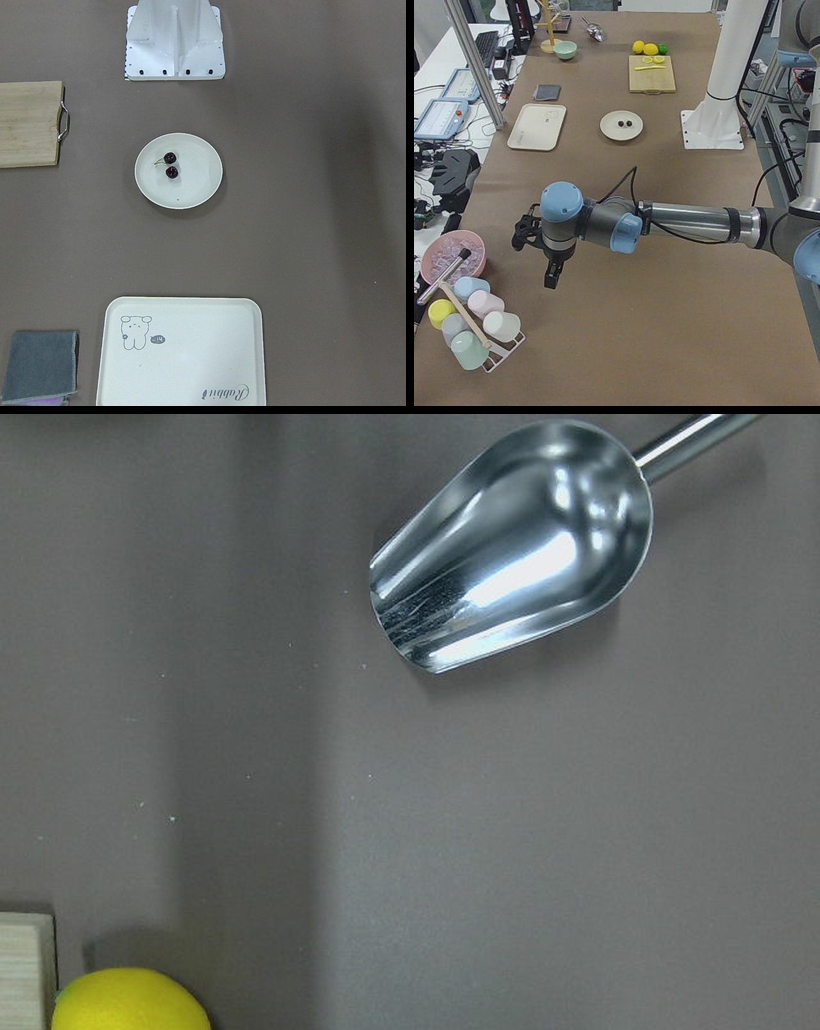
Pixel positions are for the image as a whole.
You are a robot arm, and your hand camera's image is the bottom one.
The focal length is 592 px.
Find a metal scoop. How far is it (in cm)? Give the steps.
Location: (513, 548)
Edge pixels: (492, 445), (627, 584)
Span in pixels = sqrt((627 - 492)^2 + (584 - 445)^2) = 194 px
Actual span ≈ 9.8 cm
Distance = focal length * actual span / span in pixels = 592 * 9.8 / 194 = 29.9 cm
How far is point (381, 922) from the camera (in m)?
0.35
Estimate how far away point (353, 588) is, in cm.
33.6
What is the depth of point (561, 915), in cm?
35.1
